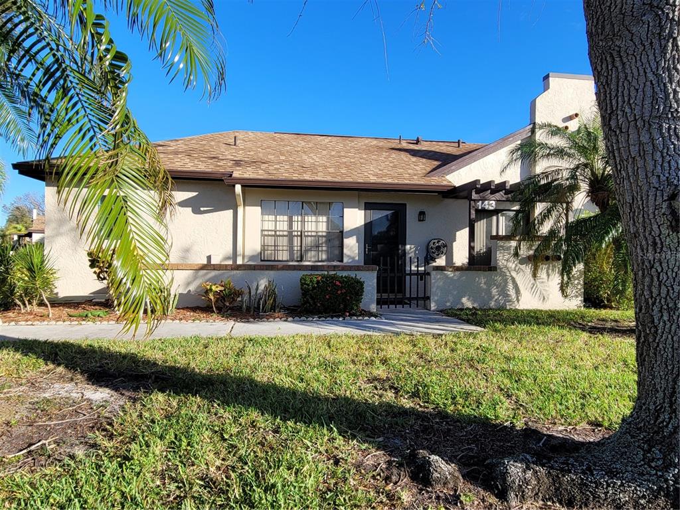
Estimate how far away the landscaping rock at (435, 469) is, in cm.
243.9
